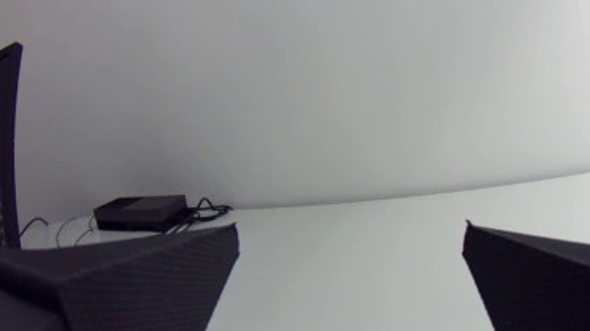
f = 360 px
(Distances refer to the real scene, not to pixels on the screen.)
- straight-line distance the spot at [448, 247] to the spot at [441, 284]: 0.101 metres
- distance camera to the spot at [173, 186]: 0.920 metres
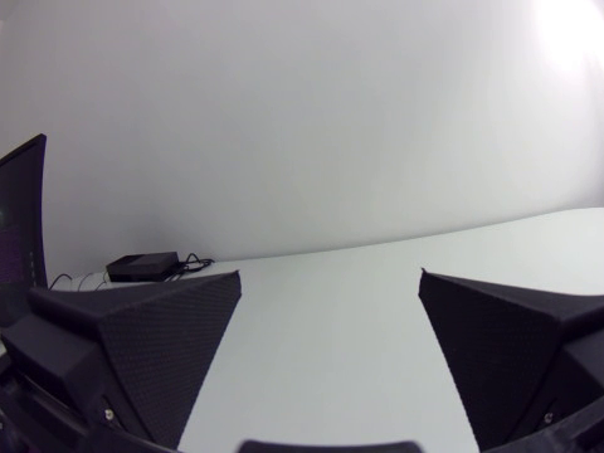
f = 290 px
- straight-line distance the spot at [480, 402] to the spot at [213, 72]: 0.881 metres
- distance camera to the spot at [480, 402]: 0.062 metres
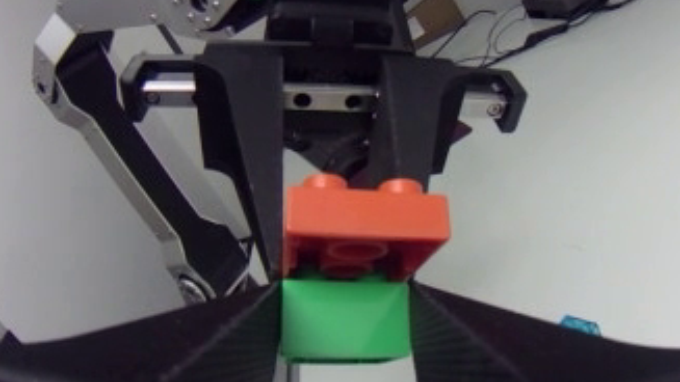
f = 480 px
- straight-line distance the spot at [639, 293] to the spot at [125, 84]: 0.376 metres
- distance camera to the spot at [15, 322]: 1.174 metres
